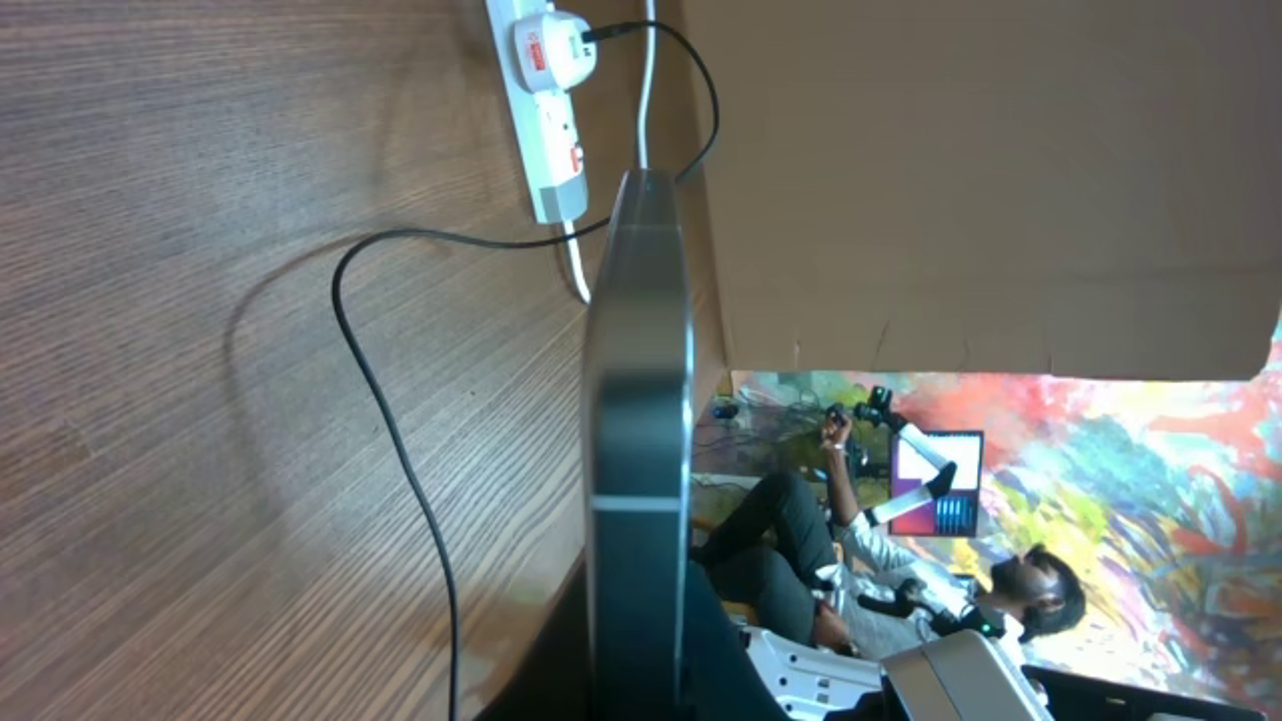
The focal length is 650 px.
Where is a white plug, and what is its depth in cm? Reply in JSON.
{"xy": [557, 59], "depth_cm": 44.4}
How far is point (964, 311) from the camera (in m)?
0.856
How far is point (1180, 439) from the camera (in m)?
2.226
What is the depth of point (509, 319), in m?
0.496
